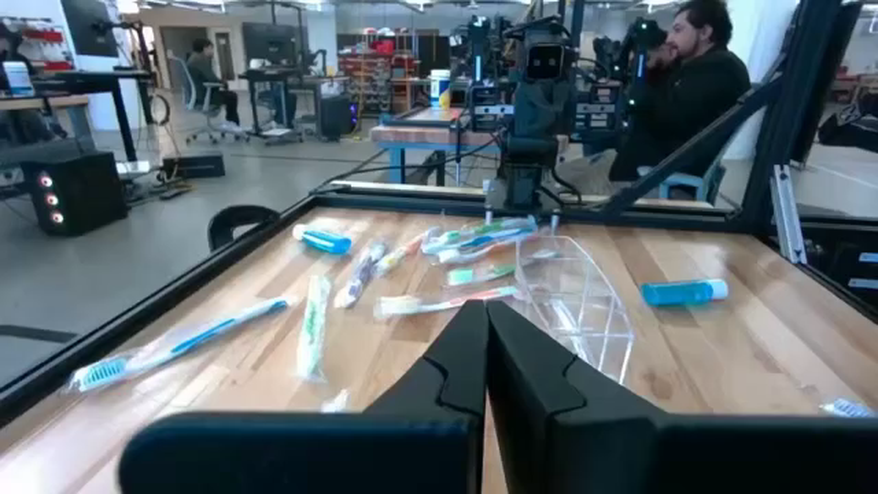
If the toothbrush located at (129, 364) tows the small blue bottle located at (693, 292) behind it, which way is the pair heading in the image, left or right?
Left
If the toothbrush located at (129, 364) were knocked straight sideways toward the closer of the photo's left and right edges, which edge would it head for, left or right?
Left
